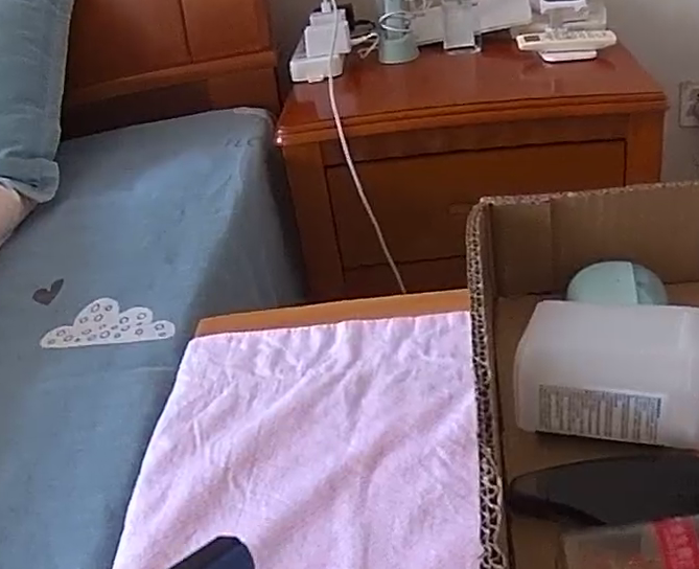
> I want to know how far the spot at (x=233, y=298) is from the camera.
about 77.4 centimeters
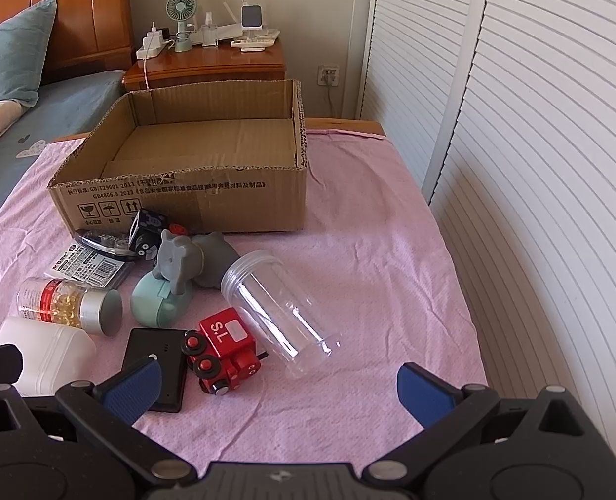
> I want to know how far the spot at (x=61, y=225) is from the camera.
about 35.6 centimeters
